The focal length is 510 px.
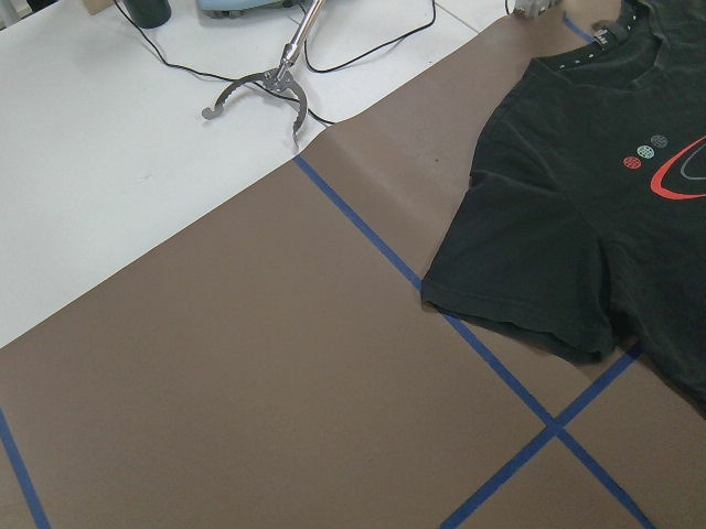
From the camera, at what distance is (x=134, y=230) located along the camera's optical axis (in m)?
0.706

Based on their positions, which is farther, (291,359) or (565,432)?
(291,359)

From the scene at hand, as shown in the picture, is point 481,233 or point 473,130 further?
point 473,130

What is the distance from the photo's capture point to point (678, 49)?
0.632 metres

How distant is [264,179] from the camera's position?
59.6 centimetres

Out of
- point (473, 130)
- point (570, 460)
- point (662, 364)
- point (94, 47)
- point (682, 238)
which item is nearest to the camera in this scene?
point (570, 460)

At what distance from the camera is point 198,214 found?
2.328ft

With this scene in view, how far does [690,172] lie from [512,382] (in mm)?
314

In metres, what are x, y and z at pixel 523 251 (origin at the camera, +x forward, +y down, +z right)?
(0.527, -0.016, 0.174)

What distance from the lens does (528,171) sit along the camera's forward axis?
0.566 metres

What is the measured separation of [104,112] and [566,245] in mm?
716

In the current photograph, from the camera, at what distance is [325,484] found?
0.443m

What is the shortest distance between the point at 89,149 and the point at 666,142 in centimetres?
78.3

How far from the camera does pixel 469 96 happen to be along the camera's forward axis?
63.2cm

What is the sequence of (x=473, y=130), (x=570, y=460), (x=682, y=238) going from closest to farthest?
1. (x=570, y=460)
2. (x=682, y=238)
3. (x=473, y=130)

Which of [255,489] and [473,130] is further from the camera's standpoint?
[473,130]

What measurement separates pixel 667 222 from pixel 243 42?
2.282 ft

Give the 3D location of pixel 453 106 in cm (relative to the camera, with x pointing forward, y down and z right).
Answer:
(62.6, -19.7, 12.2)

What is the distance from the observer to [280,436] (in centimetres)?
46.4

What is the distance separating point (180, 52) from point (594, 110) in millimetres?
658

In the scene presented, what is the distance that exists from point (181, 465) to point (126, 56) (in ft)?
2.353

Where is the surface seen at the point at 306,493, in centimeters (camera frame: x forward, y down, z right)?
(44.1, 19.4, -4.1)

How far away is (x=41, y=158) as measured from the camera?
0.782 m
